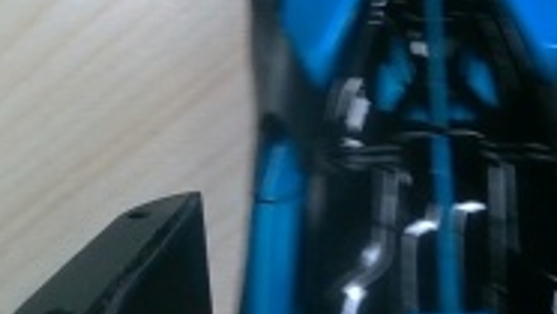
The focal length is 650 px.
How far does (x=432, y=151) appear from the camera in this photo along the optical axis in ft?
0.285

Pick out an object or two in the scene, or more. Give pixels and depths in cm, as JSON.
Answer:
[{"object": "car", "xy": [441, 279], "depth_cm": 8.1}]

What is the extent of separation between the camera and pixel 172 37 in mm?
156

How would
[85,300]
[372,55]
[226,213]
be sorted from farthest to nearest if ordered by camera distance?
[226,213] > [372,55] > [85,300]

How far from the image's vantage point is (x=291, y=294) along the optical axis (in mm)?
84

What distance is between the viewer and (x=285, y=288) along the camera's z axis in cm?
8.4

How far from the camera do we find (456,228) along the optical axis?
8.3 cm

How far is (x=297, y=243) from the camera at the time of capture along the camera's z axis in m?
0.086

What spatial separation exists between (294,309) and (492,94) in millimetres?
40

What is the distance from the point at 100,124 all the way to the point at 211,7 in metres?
0.037

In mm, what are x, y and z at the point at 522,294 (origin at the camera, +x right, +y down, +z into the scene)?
(31, 18, 79)

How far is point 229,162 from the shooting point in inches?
5.48

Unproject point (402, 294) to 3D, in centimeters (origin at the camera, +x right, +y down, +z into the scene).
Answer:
(1.6, 1.8, 8.1)

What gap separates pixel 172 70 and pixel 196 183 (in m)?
0.029

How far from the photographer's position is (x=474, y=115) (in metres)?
0.088

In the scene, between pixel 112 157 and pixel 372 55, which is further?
pixel 112 157

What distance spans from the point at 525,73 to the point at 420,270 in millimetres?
31

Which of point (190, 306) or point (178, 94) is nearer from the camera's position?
point (190, 306)
